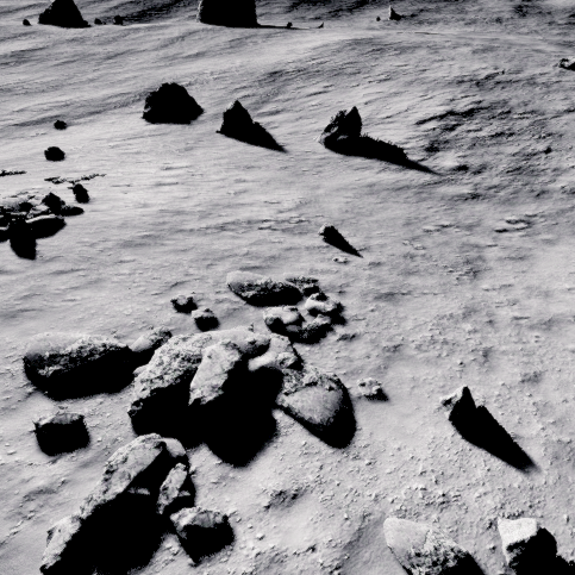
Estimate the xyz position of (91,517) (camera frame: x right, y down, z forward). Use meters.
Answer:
(-2.54, 3.01, 5.15)

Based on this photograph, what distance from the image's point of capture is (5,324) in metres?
9.15

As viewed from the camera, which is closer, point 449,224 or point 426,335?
point 426,335

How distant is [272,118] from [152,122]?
11.1 m

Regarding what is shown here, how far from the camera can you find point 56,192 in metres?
18.3

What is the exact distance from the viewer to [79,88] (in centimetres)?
5011

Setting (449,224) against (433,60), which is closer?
(449,224)

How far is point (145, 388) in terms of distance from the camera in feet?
22.8

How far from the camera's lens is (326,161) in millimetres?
22657

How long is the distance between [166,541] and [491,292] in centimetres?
1035

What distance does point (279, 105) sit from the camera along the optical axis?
34343 millimetres

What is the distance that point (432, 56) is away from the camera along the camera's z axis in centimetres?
4250

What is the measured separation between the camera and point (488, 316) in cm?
1001

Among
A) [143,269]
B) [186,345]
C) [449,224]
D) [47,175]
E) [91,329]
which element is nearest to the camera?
[186,345]

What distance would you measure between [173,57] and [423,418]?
65.9 meters

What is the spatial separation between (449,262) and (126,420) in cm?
1078

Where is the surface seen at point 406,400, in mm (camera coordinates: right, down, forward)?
(2394, 2261, 7384)

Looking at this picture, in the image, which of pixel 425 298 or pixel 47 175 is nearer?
pixel 425 298

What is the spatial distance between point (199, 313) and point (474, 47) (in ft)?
175

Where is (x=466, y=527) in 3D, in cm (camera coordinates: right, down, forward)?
(256, 344, 519)

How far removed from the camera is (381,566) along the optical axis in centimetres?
476

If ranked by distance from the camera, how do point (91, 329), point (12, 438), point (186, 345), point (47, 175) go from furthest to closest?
point (47, 175)
point (91, 329)
point (186, 345)
point (12, 438)

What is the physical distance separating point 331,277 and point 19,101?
53291mm
